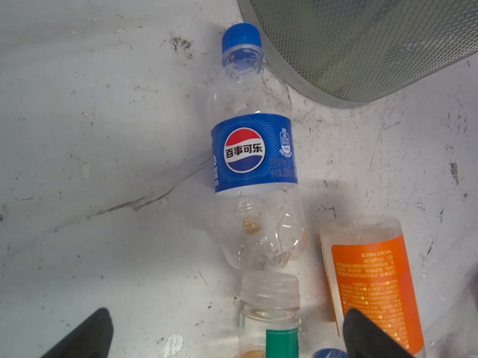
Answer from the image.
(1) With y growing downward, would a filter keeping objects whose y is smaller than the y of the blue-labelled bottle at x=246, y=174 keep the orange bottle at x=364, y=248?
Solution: No.
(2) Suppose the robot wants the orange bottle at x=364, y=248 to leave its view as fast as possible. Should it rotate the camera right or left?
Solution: Left.
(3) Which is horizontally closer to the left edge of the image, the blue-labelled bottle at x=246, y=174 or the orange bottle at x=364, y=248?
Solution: The blue-labelled bottle.
